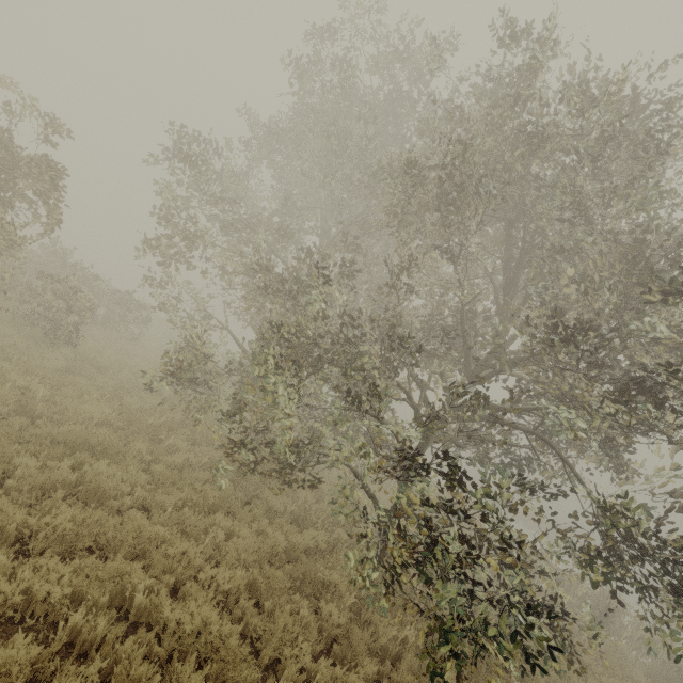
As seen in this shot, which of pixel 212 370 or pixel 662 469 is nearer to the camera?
pixel 662 469

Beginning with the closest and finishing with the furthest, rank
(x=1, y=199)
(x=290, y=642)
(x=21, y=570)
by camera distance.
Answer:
(x=21, y=570)
(x=290, y=642)
(x=1, y=199)

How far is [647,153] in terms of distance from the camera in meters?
5.47

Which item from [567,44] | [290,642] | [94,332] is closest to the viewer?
[290,642]

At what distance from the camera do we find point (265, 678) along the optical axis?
4.79 m

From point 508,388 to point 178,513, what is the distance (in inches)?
291

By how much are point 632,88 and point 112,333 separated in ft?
73.7

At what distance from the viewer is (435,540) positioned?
4465mm

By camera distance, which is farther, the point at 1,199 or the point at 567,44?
the point at 1,199

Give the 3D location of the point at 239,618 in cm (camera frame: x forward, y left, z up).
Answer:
(537, 160, -436)

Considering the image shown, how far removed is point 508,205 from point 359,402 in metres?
5.85

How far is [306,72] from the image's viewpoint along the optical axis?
1055cm

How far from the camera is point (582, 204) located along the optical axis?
560 centimetres

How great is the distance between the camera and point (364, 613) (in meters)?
6.50

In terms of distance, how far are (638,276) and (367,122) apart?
7.69 m

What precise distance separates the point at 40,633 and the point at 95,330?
16.3m

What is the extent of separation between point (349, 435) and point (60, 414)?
7.27 metres

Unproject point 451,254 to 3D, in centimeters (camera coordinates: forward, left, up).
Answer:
(714, -231, 182)

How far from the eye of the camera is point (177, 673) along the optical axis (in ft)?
13.2

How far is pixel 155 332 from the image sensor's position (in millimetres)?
26562

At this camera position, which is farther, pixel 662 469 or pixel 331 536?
pixel 331 536

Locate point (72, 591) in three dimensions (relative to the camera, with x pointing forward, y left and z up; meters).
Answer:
(4.31, 3.40, -3.16)

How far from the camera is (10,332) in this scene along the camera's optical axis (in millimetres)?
10953
